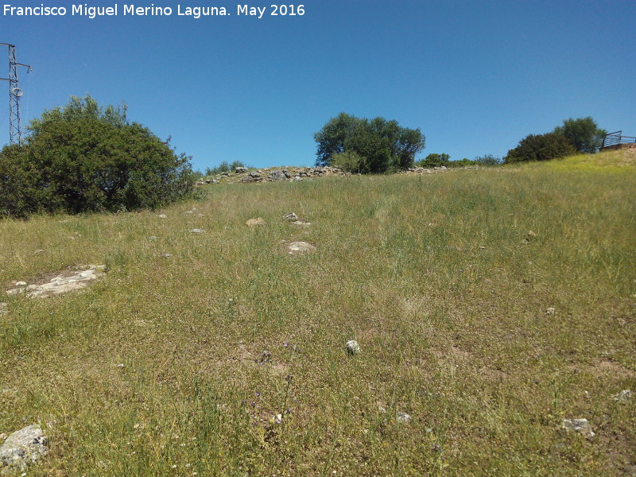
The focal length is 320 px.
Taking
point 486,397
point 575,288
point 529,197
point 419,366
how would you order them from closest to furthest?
point 486,397 → point 419,366 → point 575,288 → point 529,197

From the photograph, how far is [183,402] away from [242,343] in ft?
3.40

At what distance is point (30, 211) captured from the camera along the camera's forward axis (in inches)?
421

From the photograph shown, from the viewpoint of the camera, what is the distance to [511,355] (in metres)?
3.33

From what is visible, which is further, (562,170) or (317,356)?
(562,170)

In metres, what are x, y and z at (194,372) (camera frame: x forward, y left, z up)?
(3.05, 1.19, -1.29)

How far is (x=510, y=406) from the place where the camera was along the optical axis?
8.70 ft

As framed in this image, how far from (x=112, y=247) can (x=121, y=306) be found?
294 centimetres

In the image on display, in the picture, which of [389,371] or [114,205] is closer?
[389,371]

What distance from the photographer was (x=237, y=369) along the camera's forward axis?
10.2 feet

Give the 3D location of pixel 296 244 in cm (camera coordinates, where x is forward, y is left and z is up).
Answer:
(692, 48, -13)

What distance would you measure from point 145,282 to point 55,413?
263 centimetres

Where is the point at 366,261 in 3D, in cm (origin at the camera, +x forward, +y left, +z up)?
(578, -89, -41)

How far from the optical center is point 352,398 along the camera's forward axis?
9.10 feet

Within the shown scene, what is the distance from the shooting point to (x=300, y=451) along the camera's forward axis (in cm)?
229

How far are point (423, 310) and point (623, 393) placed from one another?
1.94 m

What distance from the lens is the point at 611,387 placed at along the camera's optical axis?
9.29ft

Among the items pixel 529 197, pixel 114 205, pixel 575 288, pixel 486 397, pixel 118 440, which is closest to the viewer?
pixel 118 440

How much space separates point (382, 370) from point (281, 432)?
1.19 m

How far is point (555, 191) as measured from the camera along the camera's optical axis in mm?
9977

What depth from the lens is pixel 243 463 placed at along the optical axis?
2164 mm

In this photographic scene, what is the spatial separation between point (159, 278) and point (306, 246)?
294 cm
